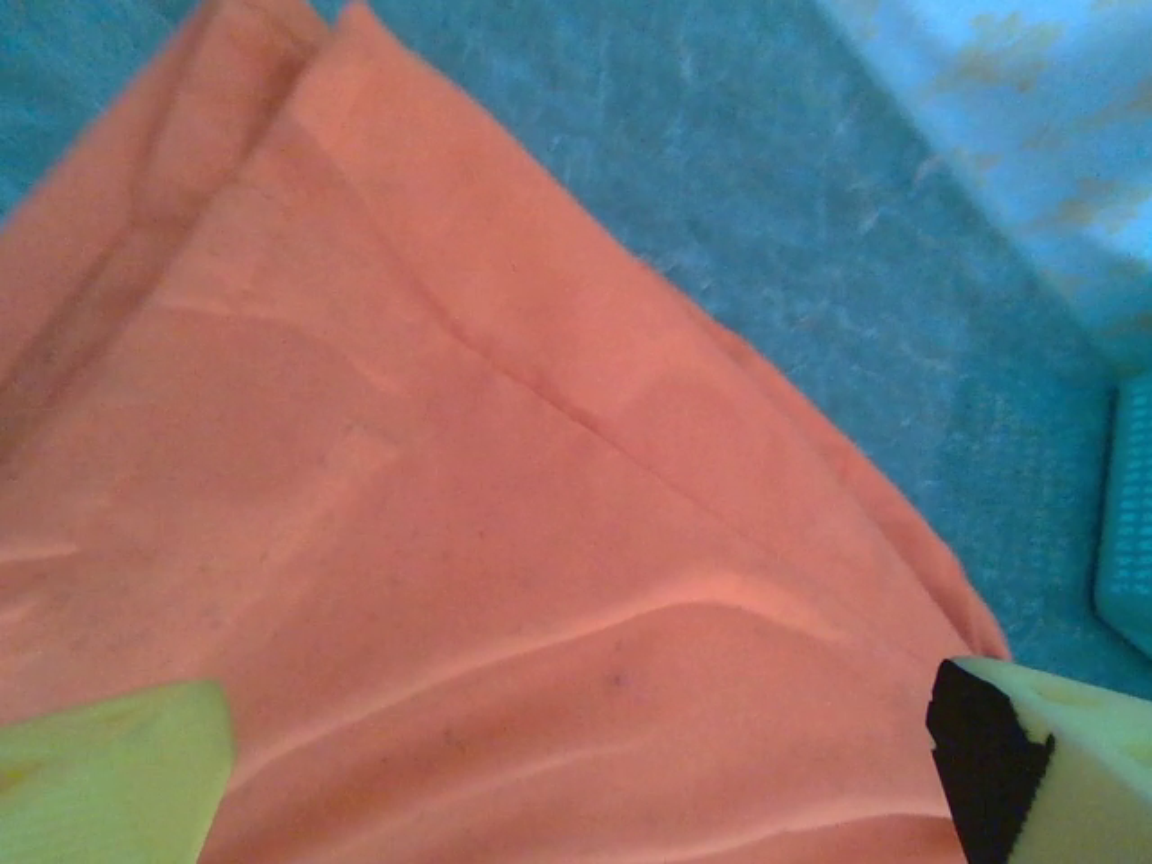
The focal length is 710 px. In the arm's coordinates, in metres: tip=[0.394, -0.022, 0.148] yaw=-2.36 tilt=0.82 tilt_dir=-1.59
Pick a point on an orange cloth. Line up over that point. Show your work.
Orange cloth: at (369, 449)
Spot straight below the gripper: (321, 601)
Offset right in the image: about 0.013 m
Offset up in the image: about 0.040 m
Image right, in the arm's axes = (cos(yaw), sin(yaw)) = (cos(-2.36), sin(-2.36)) = (-0.710, -0.704)
Image up, in the arm's axes = (-sin(yaw), cos(yaw)) = (0.704, -0.710)
Move = offset right * image right + offset up * image up = 0.013 * (-0.710, -0.704) + 0.040 * (0.704, -0.710) = (0.019, -0.038) m
Goal = tip + move = (0.394, -0.022) + (0.019, -0.038) = (0.413, -0.060) m
Distance to move = sqrt(0.019^2 + (-0.038)^2) = 0.042 m
Lined up before moving (within 0.02 m)? 0.042 >= 0.02, so no
